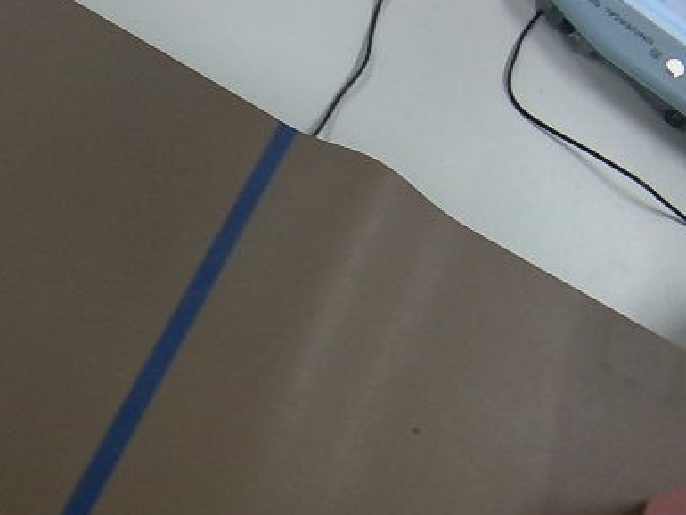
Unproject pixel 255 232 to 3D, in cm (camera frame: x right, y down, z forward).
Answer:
(-4.2, -1.2, 40.2)

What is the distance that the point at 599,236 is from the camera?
0.606 metres

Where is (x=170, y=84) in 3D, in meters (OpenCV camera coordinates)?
(-0.087, -0.086, 0.420)

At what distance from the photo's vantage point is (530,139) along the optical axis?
62.2 centimetres

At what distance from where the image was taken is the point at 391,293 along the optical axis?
41.3 centimetres

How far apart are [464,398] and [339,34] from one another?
313mm

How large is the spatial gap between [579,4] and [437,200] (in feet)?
0.665

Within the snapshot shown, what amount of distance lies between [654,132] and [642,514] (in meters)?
0.355

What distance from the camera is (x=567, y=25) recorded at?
0.666 m

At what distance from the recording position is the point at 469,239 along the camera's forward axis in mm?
440

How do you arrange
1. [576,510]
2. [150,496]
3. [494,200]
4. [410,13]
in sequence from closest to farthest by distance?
[150,496] → [576,510] → [494,200] → [410,13]

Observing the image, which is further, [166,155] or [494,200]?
[494,200]

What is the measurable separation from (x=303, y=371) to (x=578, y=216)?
30.5 cm

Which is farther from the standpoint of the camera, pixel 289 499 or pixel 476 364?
pixel 476 364

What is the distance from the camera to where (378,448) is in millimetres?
378

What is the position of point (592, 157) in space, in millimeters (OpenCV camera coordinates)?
(187, -74, 635)

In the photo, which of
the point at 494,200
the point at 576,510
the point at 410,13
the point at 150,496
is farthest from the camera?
the point at 410,13

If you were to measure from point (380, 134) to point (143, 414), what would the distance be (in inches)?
11.77

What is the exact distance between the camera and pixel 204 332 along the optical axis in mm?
374

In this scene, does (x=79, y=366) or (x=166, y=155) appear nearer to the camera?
(x=79, y=366)

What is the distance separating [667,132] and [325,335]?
15.96 inches

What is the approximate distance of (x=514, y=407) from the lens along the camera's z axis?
16.08 inches

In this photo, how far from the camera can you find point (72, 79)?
404 mm
